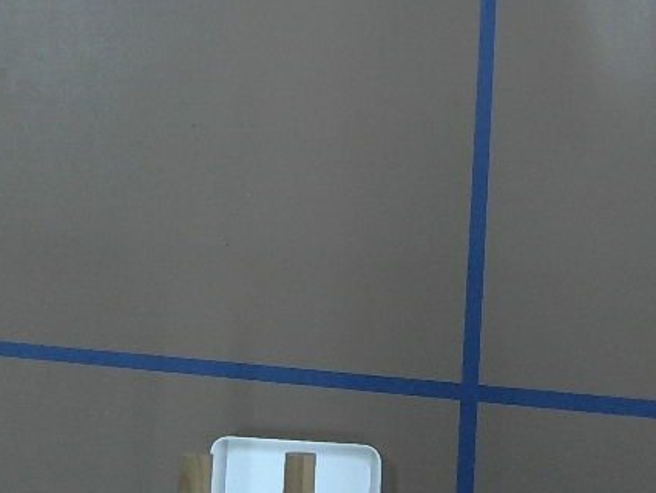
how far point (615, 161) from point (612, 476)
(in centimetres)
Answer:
18.7 cm
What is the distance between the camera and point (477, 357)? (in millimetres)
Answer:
438 mm
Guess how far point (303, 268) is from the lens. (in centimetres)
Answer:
47.1 cm
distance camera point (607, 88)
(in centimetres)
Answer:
45.5 cm
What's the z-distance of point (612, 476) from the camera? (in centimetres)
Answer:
41.1 cm
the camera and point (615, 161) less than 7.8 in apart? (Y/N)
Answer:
N
